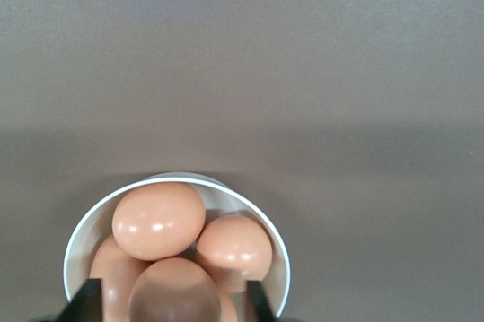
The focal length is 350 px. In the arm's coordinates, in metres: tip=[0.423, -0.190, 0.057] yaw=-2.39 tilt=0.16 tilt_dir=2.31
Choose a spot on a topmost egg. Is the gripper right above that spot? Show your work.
Topmost egg: pixel (175, 311)
Going straight down, the gripper lands at: (176, 295)
Gap right in the picture ≈ 0.000 m
Gap up in the picture ≈ -0.001 m
Picture right, in the arm's axes = (cos(yaw), sin(yaw)) = (cos(-2.39), sin(-2.39)) = (-0.731, -0.683)
Picture up, in the arm's axes = (-sin(yaw), cos(yaw)) = (0.683, -0.731)
Move = gap right · picture right + gap up · picture up = 0.000 · (-0.731, -0.683) + (-0.001) · (0.683, -0.731) = (-0.001, 0.001) m
Target = tip + move = (0.423, -0.190) + (-0.001, 0.001) = (0.422, -0.189) m
Distance to move = √((-0.001)² + 0.001²) = 0.001 m
Lined up (within 0.02 m)? 0.001 < 0.02, so yes
